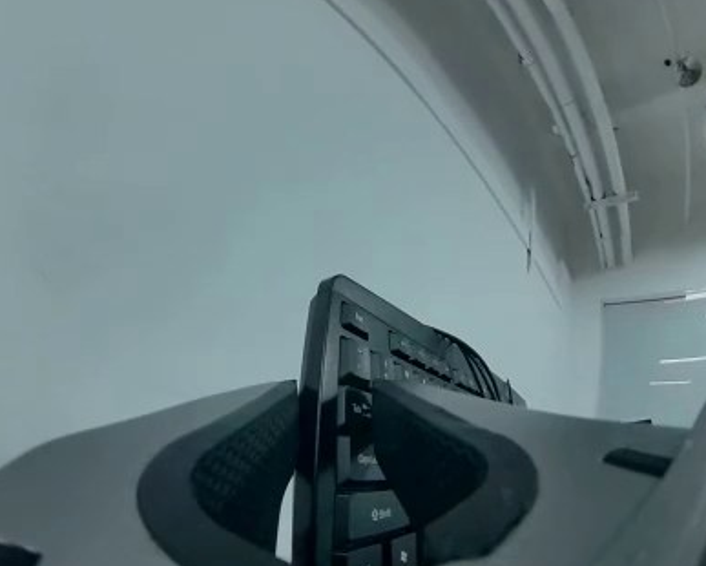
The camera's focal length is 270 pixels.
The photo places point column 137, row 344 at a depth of 370 millimetres.
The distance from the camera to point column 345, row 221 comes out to 635 millimetres.
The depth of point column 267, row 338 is 509 millimetres.
